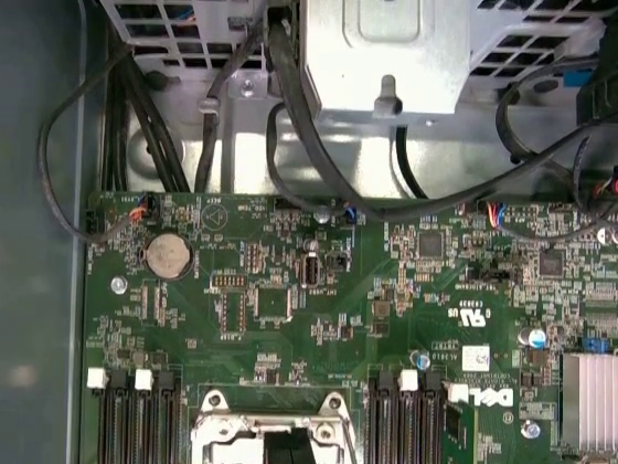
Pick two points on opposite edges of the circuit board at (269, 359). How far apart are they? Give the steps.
Real size: about 22.5 cm
Endpoints: (83, 358), (560, 361)
Size in the image = sqrt((560 - 83)^2 + (361 - 358)^2) = 477 px
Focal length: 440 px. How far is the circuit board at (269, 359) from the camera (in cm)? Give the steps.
Depth = focal length * real size / size in the image = 440 * 22.5 / 477 = 20.8 cm
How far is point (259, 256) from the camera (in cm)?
20.6
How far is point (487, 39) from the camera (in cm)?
18.1
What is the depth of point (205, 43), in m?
0.191
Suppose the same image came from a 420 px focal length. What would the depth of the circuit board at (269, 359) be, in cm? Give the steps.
Depth = focal length * real size / size in the image = 420 * 22.5 / 477 = 19.8 cm
